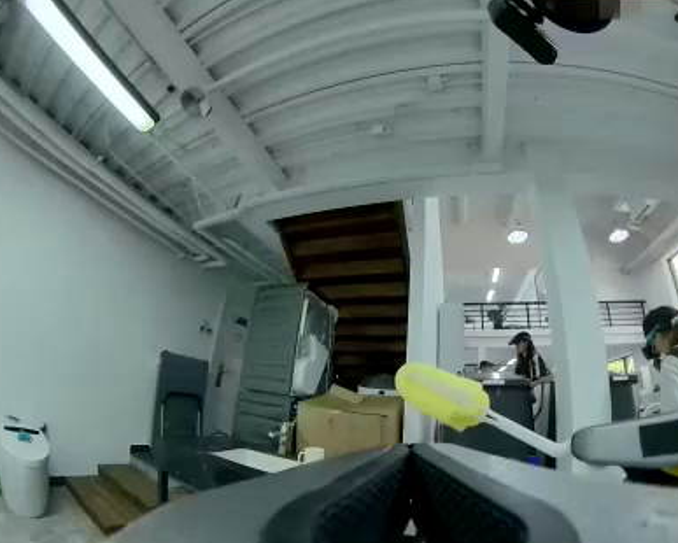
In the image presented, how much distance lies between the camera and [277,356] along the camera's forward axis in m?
1.893

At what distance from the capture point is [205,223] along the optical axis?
2.613m

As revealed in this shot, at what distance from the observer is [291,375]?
5.845 ft

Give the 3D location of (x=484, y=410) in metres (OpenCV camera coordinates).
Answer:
(0.121, 0.119, 0.183)

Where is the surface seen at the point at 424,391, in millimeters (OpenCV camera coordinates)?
(77, 112, 220)

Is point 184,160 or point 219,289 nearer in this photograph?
point 184,160

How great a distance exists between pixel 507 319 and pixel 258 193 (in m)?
4.260

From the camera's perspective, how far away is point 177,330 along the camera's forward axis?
9.719ft

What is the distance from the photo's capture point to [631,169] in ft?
3.933

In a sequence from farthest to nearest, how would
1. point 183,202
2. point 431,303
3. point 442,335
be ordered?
1. point 183,202
2. point 442,335
3. point 431,303

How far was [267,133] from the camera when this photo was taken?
1991 millimetres

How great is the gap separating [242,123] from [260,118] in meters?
0.130

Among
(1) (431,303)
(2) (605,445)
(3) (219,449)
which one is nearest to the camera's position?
(2) (605,445)

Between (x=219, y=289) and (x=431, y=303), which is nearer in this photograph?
(x=431, y=303)

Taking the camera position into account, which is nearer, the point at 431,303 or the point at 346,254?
the point at 431,303

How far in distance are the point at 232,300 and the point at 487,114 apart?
3.644 meters

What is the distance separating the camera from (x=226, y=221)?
2.638m

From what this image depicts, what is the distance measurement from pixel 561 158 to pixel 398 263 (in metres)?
1.666

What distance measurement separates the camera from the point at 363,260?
106.86 inches

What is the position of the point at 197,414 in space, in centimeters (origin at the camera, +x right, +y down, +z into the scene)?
(-172.3, 157.6, 275.1)

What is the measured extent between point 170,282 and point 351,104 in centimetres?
269.7

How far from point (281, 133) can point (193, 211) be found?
149.8 cm

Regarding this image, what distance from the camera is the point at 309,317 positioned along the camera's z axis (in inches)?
80.51
